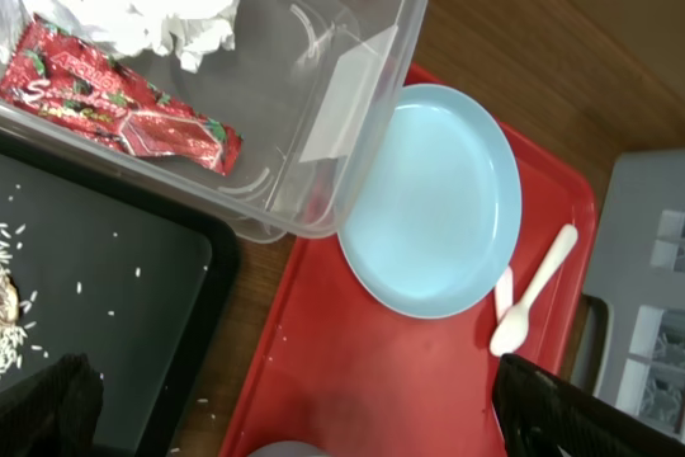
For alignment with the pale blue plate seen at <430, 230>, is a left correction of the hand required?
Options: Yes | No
No

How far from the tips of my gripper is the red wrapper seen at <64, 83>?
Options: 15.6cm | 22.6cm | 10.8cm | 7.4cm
22.6cm

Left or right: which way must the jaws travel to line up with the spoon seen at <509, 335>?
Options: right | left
right

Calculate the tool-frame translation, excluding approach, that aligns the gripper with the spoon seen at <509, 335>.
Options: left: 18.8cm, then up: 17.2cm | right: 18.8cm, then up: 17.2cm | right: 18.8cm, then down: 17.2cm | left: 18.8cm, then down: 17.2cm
right: 18.8cm, then down: 17.2cm

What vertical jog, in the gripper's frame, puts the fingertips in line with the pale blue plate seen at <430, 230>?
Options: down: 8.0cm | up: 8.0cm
down: 8.0cm

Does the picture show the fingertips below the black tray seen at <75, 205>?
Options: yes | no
yes

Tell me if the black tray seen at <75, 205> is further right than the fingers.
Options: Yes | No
No

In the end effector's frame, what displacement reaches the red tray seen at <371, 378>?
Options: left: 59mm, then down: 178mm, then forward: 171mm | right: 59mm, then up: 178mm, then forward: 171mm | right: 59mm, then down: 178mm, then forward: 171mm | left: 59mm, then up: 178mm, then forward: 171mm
right: 59mm, then down: 178mm, then forward: 171mm

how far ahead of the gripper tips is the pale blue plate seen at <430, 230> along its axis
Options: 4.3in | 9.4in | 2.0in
9.4in

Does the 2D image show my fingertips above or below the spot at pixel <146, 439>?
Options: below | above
above

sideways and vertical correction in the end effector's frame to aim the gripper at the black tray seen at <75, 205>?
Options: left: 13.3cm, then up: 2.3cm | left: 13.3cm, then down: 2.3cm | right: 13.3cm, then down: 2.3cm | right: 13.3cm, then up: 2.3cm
left: 13.3cm, then down: 2.3cm

